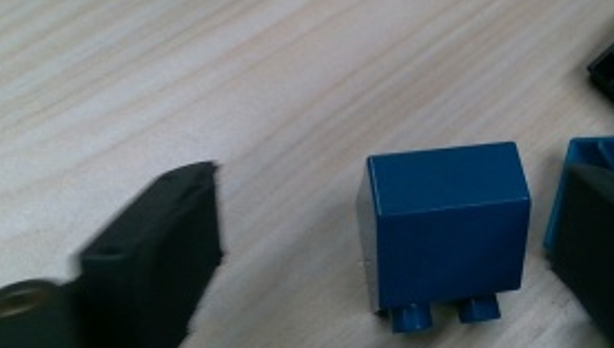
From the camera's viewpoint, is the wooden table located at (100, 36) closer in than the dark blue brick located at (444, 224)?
no
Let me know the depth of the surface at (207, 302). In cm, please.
12 cm
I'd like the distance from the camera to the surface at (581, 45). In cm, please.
14 cm
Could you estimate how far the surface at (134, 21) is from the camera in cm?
15 cm
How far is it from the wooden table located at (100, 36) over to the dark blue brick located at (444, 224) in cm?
11 cm
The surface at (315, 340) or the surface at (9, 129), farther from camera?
the surface at (9, 129)
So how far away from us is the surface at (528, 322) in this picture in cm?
11 cm
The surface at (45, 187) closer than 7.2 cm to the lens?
no
